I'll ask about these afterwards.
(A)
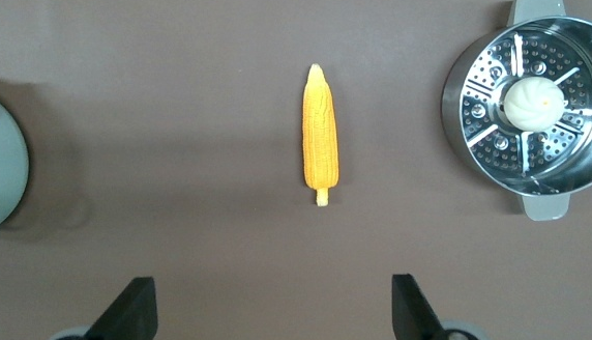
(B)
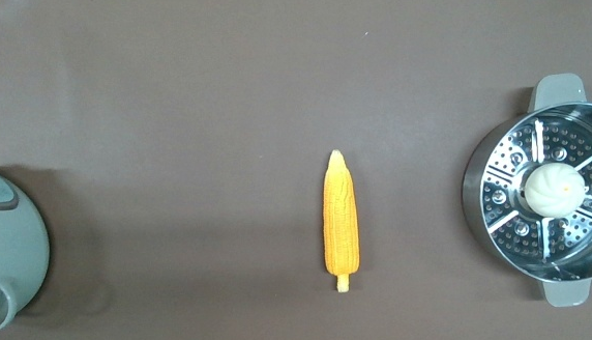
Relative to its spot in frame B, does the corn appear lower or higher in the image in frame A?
Higher.
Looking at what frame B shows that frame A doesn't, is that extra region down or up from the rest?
Up.
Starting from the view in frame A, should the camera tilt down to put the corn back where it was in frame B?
No.
